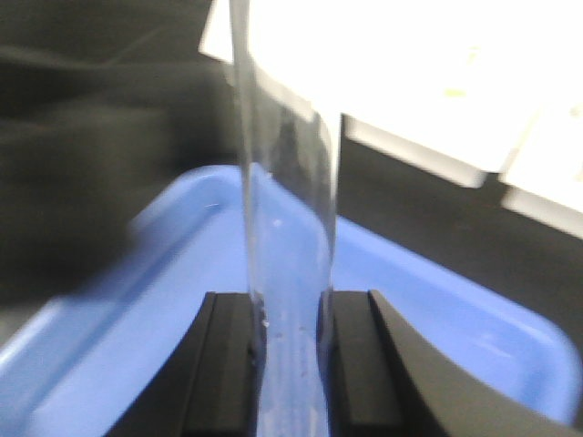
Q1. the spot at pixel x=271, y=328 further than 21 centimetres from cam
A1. Nope.

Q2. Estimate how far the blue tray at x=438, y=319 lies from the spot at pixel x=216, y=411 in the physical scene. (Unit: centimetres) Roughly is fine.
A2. 30 centimetres.

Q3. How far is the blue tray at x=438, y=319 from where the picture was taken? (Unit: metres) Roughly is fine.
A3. 0.34 metres.

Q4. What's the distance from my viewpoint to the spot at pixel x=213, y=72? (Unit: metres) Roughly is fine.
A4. 0.15 metres.

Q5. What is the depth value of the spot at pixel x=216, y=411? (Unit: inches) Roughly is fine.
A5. 3 inches.

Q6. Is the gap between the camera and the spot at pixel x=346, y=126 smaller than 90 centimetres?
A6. Yep.

